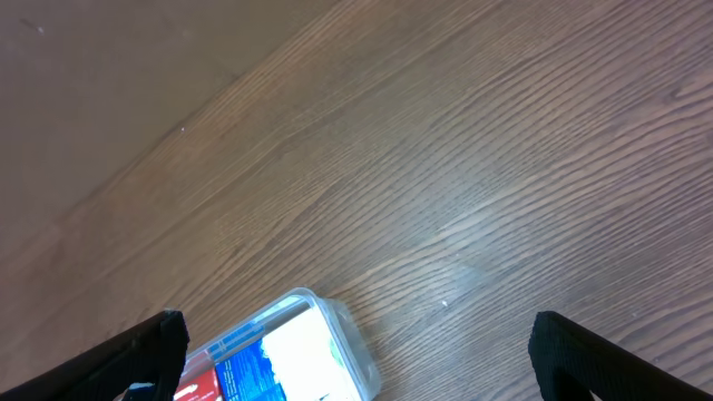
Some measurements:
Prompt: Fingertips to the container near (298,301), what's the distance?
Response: About 30.4 centimeters

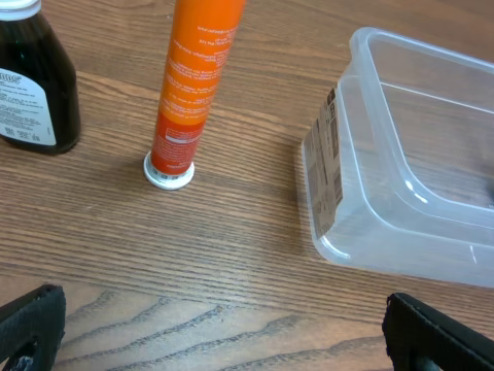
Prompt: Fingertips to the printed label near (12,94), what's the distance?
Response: About 15.4 centimeters

